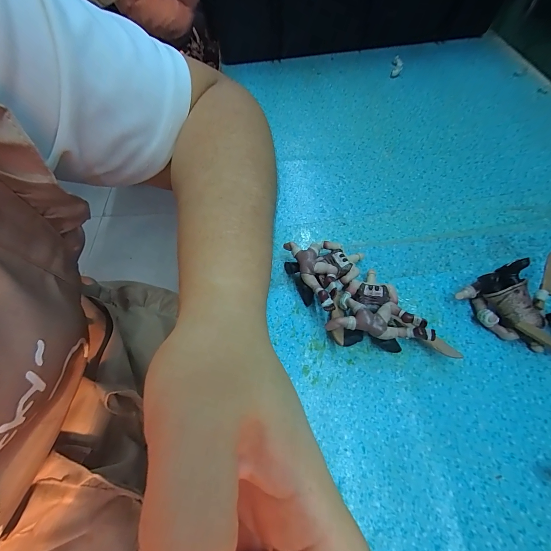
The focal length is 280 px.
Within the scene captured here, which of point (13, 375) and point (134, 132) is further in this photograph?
point (134, 132)

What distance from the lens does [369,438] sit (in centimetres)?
17.1

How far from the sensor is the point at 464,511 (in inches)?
5.96

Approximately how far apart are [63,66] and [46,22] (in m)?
0.018

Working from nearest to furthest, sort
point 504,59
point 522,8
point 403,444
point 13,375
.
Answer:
point 13,375, point 403,444, point 504,59, point 522,8

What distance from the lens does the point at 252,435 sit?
0.088 m

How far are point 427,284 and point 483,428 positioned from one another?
10.0 centimetres

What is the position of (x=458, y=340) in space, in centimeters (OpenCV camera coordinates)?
(12.9, 4.6, 19.9)

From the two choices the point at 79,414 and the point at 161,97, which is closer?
the point at 161,97

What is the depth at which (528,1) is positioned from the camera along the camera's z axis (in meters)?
0.776

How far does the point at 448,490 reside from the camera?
15.6cm

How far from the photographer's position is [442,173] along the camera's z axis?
11.13 inches

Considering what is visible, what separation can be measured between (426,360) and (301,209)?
16.2 centimetres

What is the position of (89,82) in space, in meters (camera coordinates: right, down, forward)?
(-0.104, -0.107, 0.157)

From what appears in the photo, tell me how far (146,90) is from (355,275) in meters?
0.188

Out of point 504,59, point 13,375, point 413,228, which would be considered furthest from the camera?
point 504,59

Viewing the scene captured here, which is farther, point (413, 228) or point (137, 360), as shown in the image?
point (137, 360)

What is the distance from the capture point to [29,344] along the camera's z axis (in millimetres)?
156

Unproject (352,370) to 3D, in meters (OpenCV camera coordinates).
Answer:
(0.052, 0.064, 0.191)

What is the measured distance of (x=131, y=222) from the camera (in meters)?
1.307

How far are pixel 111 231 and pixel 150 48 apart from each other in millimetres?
1301

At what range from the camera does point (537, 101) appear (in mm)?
338
